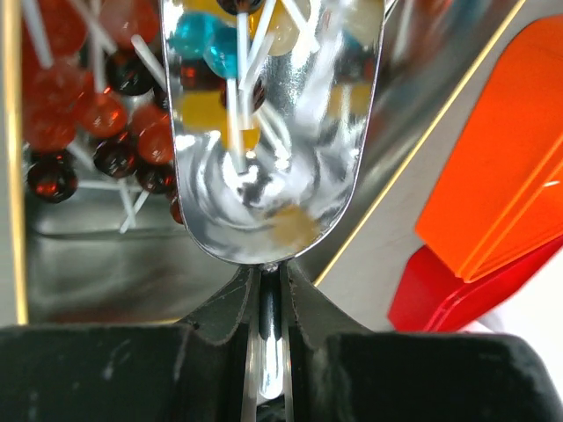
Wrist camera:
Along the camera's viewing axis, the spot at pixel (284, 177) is 5 inches out.
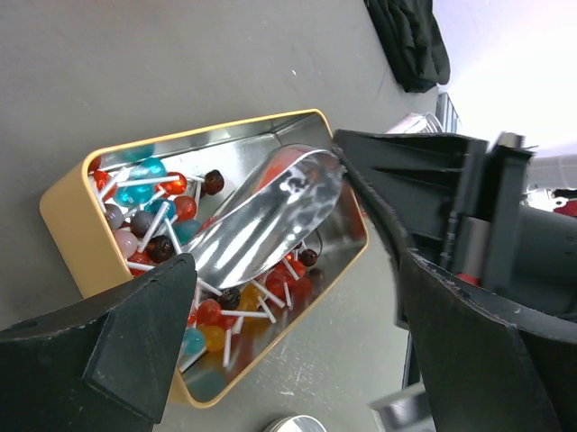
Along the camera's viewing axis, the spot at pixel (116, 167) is 7 inches out.
